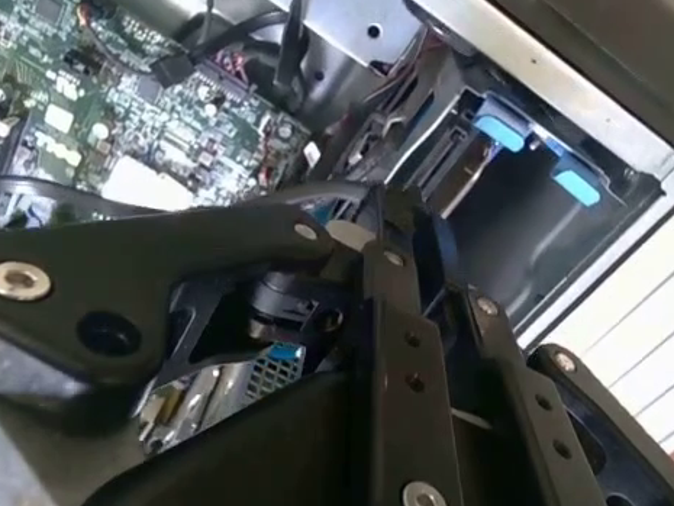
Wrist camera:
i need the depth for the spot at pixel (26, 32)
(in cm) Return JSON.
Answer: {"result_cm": 31}
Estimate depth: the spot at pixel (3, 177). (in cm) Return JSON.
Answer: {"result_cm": 22}
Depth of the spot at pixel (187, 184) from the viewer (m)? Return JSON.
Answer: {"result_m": 0.34}
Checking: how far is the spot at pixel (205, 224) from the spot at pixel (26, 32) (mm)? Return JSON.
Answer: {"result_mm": 273}
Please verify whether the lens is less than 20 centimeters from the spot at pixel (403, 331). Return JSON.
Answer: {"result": true}
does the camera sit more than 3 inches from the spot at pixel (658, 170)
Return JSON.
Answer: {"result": true}
